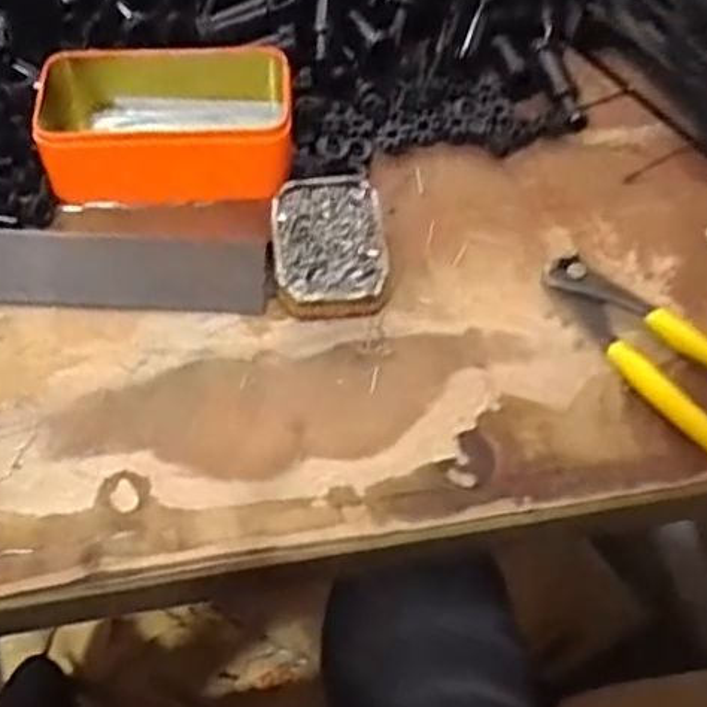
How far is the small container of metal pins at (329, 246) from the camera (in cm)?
47.6
